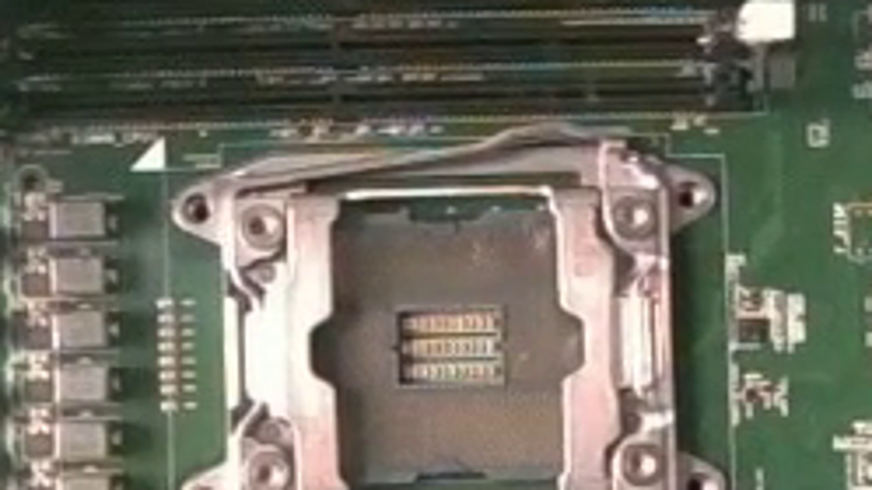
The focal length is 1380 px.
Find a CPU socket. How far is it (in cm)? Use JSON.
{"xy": [446, 316], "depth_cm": 26.4}
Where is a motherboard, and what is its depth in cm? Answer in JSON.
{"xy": [344, 386], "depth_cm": 26.2}
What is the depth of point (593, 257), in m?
0.260
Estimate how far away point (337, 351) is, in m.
0.262
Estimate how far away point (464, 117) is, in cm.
26.5
